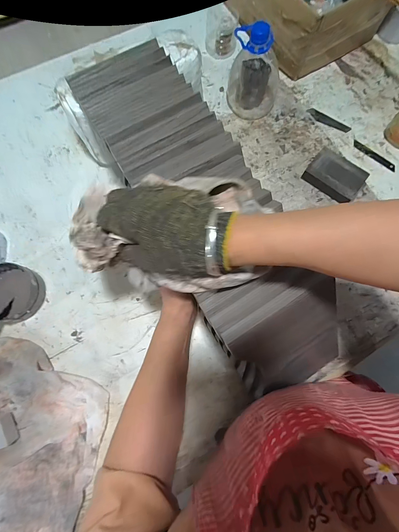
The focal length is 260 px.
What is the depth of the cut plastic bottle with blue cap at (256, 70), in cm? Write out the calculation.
Opposite edges: (261, 20), (248, 120)
Physical span ≈ 18.8 cm
Span in the image = √((261 - 248)² + (120 - 20)²) = 101 px
Depth = focal length · physical span / span in the image = 260 · 18.8 / 101 = 48.4 cm
